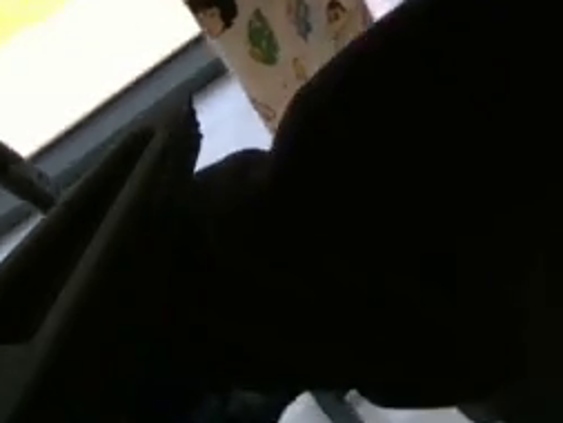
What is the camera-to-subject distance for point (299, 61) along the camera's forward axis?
28.75 inches

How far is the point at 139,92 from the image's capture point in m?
1.43

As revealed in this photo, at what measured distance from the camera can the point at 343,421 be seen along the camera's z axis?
3.743 feet

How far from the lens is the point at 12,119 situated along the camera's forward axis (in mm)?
1391

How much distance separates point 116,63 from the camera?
1.42m

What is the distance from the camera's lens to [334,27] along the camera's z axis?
31.80 inches

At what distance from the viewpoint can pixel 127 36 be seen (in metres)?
1.41

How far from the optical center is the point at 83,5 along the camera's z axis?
4.369ft
